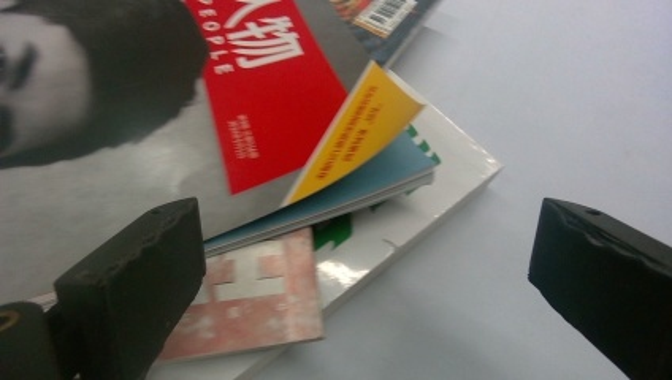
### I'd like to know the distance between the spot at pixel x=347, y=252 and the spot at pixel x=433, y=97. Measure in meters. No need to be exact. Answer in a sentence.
The spot at pixel x=433, y=97 lies at a distance from the spot at pixel x=347, y=252 of about 0.11m.

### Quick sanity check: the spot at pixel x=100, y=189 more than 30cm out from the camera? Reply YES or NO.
NO

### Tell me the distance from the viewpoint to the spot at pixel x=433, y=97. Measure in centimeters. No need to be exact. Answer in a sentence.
The camera is separated from the spot at pixel x=433, y=97 by 19cm.

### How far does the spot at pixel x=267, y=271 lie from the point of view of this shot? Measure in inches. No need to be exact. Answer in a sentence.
The spot at pixel x=267, y=271 is at a depth of 4in.

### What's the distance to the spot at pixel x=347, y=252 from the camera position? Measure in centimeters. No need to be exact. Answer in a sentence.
The spot at pixel x=347, y=252 lies at roughly 12cm from the camera.

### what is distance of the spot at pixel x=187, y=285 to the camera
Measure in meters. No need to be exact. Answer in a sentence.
In this image, the depth of the spot at pixel x=187, y=285 is roughly 0.08m.

